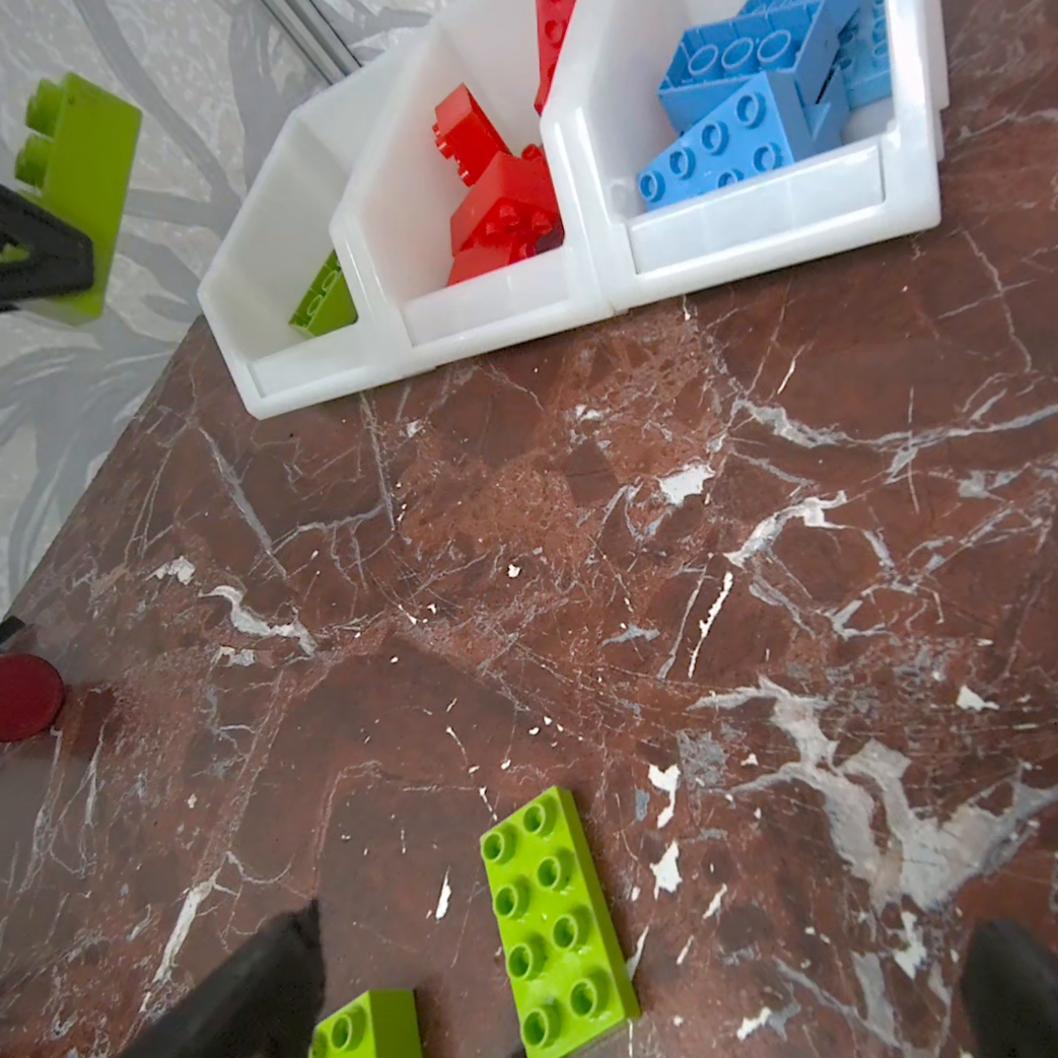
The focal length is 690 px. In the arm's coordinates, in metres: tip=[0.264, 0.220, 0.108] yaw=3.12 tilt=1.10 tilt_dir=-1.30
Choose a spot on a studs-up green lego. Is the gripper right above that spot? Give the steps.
Studs-up green lego: at (547, 895)
Going straight down, the gripper lands at: (824, 971)
Offset right in the image ≈ -0.076 m
Offset up in the image ≈ 0.020 m
Image right, in the arm's axes = (cos(yaw), sin(yaw)) = (cos(3.12), sin(3.12)) = (-1.000, 0.022)
Image up, in the arm's axes = (-sin(yaw), cos(yaw)) = (-0.022, -1.000)
Move = offset right × image right + offset up × image up = -0.076 × (-1.000, 0.022) + 0.020 × (-0.022, -1.000) = (0.076, -0.022) m
New position = tip + move = (0.264, 0.220) + (0.076, -0.022) = (0.340, 0.198) m
Length of the move = √(0.076² + (-0.022)²) = 0.079 m
Lined up (within 0.02 m)? 0.079 ≥ 0.02, so no
